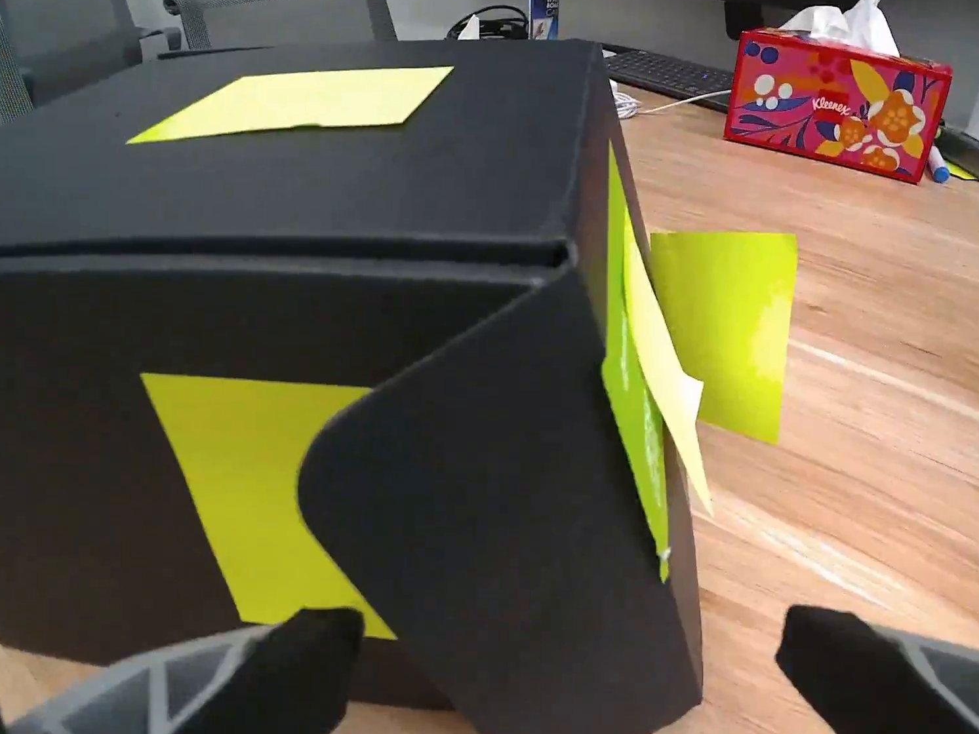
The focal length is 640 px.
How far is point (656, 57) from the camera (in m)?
1.068
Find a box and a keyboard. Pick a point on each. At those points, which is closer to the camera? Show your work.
Box: at (835, 102), depth ~ 64.5 cm
Keyboard: at (666, 75), depth ~ 94.4 cm
Depths: 64.5 < 94.4
Answer: box
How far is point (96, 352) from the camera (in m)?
0.111
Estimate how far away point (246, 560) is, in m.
0.148
